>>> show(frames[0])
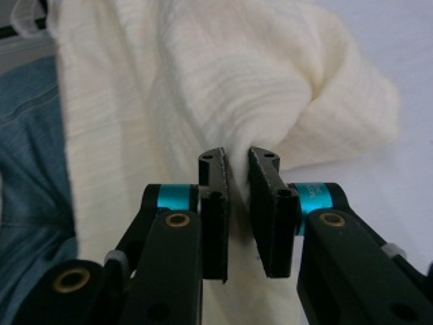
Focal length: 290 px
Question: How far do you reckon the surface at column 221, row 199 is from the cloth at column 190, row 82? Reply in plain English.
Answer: A string stretched from the surface at column 221, row 199 to the cloth at column 190, row 82 would measure 101 millimetres.

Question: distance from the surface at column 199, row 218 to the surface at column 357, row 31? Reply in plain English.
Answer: The vector from the surface at column 199, row 218 to the surface at column 357, row 31 has a length of 204 millimetres.

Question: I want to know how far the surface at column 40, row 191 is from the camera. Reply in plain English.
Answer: The photo places the surface at column 40, row 191 at a depth of 280 millimetres.

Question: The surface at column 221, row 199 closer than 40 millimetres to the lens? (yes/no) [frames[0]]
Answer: No

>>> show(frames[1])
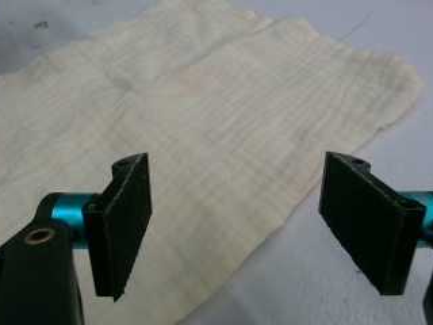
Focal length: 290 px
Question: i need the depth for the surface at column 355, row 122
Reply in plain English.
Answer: The depth of the surface at column 355, row 122 is 191 millimetres.

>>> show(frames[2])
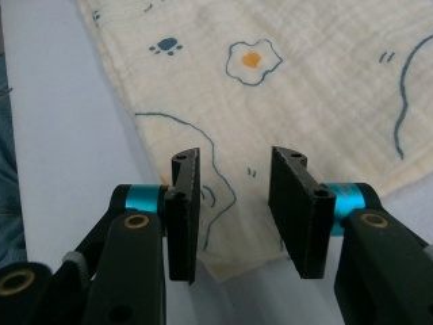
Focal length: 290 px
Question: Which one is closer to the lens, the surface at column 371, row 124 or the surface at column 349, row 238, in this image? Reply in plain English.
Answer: Looking at the surface at column 371, row 124 and the surface at column 349, row 238, what sits nearer the lens is the surface at column 349, row 238.

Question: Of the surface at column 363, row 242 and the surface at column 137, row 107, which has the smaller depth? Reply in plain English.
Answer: In this photo, of the surface at column 363, row 242 and the surface at column 137, row 107, the one closer to the camera is the surface at column 363, row 242.

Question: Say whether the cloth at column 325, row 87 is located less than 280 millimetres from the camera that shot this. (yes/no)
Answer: Yes

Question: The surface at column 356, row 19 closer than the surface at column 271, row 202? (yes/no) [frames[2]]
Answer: No

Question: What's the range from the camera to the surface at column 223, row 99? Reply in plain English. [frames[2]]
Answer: Looking through the camera, the surface at column 223, row 99 is about 139 millimetres away.

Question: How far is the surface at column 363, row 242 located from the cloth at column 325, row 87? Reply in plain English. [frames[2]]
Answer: The actual distance between the surface at column 363, row 242 and the cloth at column 325, row 87 is close to 91 millimetres.

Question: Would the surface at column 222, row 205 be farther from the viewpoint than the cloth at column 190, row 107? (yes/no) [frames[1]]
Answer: No

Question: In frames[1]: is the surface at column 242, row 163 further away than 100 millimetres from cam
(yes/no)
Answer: Yes

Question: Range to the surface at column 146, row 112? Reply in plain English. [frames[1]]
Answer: In camera coordinates, the surface at column 146, row 112 has a depth of 218 millimetres.

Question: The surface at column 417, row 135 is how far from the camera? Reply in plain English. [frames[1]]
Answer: The distance from the camera to the surface at column 417, row 135 is 180 millimetres.

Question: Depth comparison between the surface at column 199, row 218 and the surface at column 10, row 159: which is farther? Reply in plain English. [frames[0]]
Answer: Between the surface at column 199, row 218 and the surface at column 10, row 159, the object deeper in the scene is the surface at column 10, row 159.

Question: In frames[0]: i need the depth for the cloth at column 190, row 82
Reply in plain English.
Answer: From where the picture was taken, the cloth at column 190, row 82 is about 160 millimetres away.

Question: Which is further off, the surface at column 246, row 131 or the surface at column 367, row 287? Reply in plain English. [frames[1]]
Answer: Between the surface at column 246, row 131 and the surface at column 367, row 287, the greater distance from the camera belongs to the surface at column 246, row 131.

